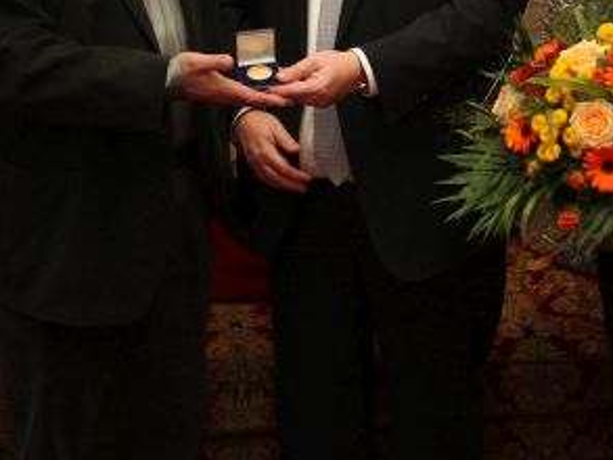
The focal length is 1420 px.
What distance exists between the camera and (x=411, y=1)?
9.13 ft

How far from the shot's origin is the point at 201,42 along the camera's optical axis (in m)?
2.87

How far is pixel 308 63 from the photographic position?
8.73ft

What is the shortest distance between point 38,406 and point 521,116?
113cm

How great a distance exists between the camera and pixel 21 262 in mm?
2786

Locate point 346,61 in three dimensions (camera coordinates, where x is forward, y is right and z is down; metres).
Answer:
(2.66, 0.07, -0.32)

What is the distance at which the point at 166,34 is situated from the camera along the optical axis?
111 inches

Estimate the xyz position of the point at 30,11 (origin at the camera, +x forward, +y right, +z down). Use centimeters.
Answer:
(265, -51, -41)

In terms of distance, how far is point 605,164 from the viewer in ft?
7.98

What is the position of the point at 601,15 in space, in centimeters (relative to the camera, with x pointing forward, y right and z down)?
(261, 55, -40)

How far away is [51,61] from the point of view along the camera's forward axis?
8.53 feet

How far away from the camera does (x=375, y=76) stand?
268cm

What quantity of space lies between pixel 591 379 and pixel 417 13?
1242mm

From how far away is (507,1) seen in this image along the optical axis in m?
2.76
